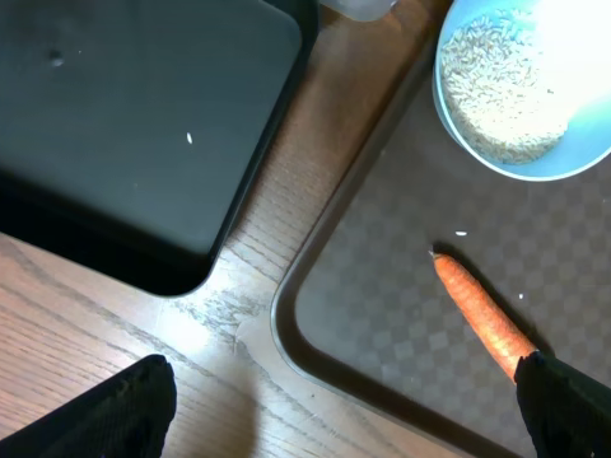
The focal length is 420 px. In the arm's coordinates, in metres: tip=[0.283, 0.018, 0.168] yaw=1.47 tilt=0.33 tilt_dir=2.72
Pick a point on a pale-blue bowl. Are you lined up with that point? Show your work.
Pale-blue bowl: at (596, 31)
Where the gripper would land: (313, 243)
Error right in the picture ~ 0.162 m
Error up in the picture ~ 0.129 m
Picture right, in the arm's axes = (cos(yaw), sin(yaw)) = (cos(1.47), sin(1.47)) = (0.101, 0.995)
Picture up, in the arm's axes = (-sin(yaw), cos(yaw)) = (-0.995, 0.101)
Move = error right * picture right + error up * picture up = 0.162 * (0.101, 0.995) + 0.129 * (-0.995, 0.101) = (-0.112, 0.174) m
Target = tip + move = (0.283, 0.018) + (-0.112, 0.174) = (0.171, 0.192) m
Length of the move = sqrt((-0.112)**2 + 0.174**2) = 0.207 m
Lined up (within 0.02 m)? 0.207 >= 0.02, so no
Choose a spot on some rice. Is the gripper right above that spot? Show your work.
Rice: at (508, 113)
Where the gripper would land: (313, 243)
Error right in the picture ~ 0.117 m
Error up in the picture ~ 0.082 m
Picture right, in the arm's axes = (cos(yaw), sin(yaw)) = (cos(1.47), sin(1.47)) = (0.101, 0.995)
Picture up, in the arm's axes = (-sin(yaw), cos(yaw)) = (-0.995, 0.101)
Move = error right * picture right + error up * picture up = 0.117 * (0.101, 0.995) + 0.082 * (-0.995, 0.101) = (-0.070, 0.125) m
Target = tip + move = (0.283, 0.018) + (-0.070, 0.125) = (0.213, 0.143) m
Length of the move = sqrt((-0.070)**2 + 0.125**2) = 0.143 m
Lined up (within 0.02 m)? 0.143 >= 0.02, so no
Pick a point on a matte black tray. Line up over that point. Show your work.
Matte black tray: at (112, 101)
Where the gripper would land: (313, 243)
Error right in the picture ~ -0.120 m
Error up in the picture ~ 0.087 m
Picture right, in the arm's axes = (cos(yaw), sin(yaw)) = (cos(1.47), sin(1.47)) = (0.101, 0.995)
Picture up, in the arm's axes = (-sin(yaw), cos(yaw)) = (-0.995, 0.101)
Move = error right * picture right + error up * picture up = -0.120 * (0.101, 0.995) + 0.087 * (-0.995, 0.101) = (-0.099, -0.111) m
Target = tip + move = (0.283, 0.018) + (-0.099, -0.111) = (0.184, -0.093) m
Length of the move = sqrt((-0.099)**2 + (-0.111)**2) = 0.149 m
Lined up before the move (within 0.02 m)? 0.149 >= 0.02, so no
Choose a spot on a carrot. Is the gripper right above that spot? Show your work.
Carrot: at (505, 341)
Where the gripper would land: (313, 243)
Error right in the picture ~ 0.124 m
Error up in the picture ~ -0.061 m
Picture right, in the arm's axes = (cos(yaw), sin(yaw)) = (cos(1.47), sin(1.47)) = (0.101, 0.995)
Picture up, in the arm's axes = (-sin(yaw), cos(yaw)) = (-0.995, 0.101)
Move = error right * picture right + error up * picture up = 0.124 * (0.101, 0.995) + (-0.061) * (-0.995, 0.101) = (0.073, 0.117) m
Target = tip + move = (0.283, 0.018) + (0.073, 0.117) = (0.356, 0.135) m
Length of the move = sqrt(0.073**2 + 0.117**2) = 0.138 m
Lined up (within 0.02 m)? 0.138 >= 0.02, so no
